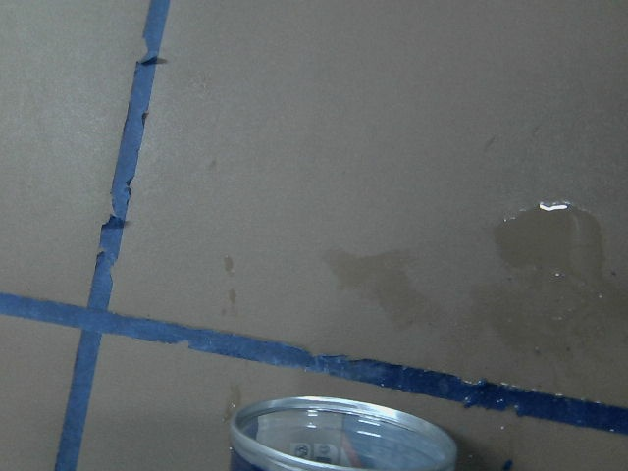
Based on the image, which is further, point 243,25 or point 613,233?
point 243,25

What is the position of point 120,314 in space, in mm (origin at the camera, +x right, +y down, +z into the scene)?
(-89, 35, 210)

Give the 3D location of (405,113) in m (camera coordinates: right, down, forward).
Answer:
(0.041, -0.056, 0.206)

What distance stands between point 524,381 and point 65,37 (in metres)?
0.269

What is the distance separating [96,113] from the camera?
0.222 meters

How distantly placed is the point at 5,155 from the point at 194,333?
13.1cm

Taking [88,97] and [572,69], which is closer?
[572,69]

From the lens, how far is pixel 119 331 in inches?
8.22

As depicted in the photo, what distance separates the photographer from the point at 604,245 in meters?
0.191

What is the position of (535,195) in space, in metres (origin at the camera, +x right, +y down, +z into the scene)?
(0.095, -0.018, 0.196)

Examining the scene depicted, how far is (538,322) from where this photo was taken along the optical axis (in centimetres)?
19.0

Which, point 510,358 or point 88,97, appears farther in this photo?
point 88,97

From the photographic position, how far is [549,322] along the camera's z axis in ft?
0.623

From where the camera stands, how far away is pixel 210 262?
208 millimetres

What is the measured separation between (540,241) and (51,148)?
9.09 inches

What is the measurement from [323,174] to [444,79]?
0.228 ft

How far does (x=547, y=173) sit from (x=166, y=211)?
0.171 metres

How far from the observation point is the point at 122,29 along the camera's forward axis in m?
0.226

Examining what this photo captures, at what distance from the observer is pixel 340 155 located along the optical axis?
20.7 cm

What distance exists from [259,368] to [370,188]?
0.093 m

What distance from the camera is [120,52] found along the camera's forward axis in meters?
0.225
